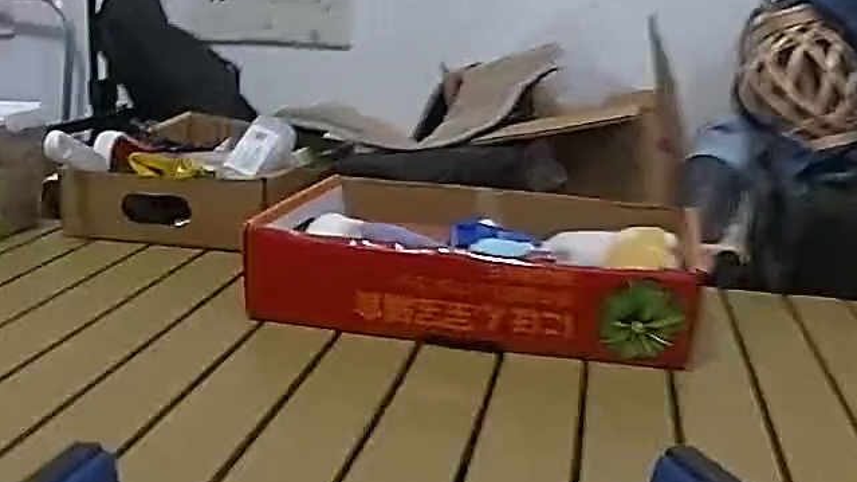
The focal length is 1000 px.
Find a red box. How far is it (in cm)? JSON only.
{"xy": [329, 283], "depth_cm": 71.7}
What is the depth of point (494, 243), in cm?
79.8
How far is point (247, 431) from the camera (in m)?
0.550
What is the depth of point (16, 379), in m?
0.606
